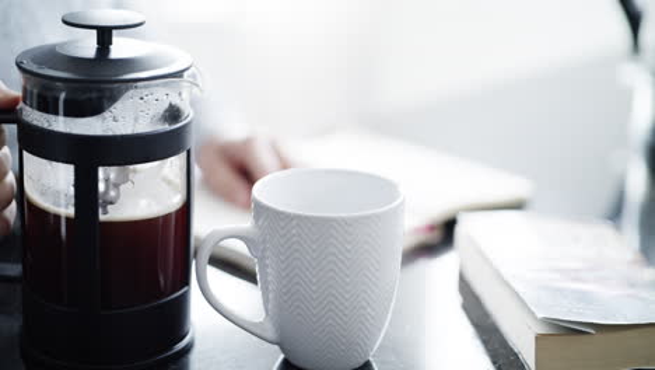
The 3D distance between the point at <30, 27> and the black coffee in carafe at pixel <122, 255> comes to 33.4 cm.
The distance from the camera to the point at <561, 313> is 89.3 cm.
In camera coordinates, the black coffee in carafe at pixel <122, 255> has a depth of 85.4 cm.
The point at <30, 27> is farther from the camera than the french press lid at pixel <94, 65> by 30.3 cm.
Looking through the camera, the point at <651, 203> is about 126.2 cm away.
Between the mug rim and the open book at pixel <398, 164>, the one lying at greater depth is the open book.
